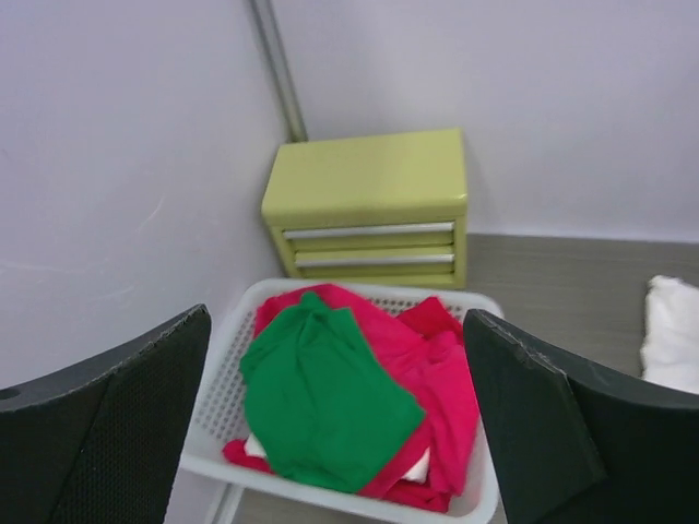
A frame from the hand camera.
Gust hitting the basket seen at x=220, y=409 on its centre-facing side: would it move left or right in the photo? Answer in JSON.
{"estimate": "left"}
From the middle of the image, which direction, left or right, should a sideways sweep go so that it reaches the border having never met the basket seen at x=220, y=409? Answer in JSON.
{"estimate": "right"}
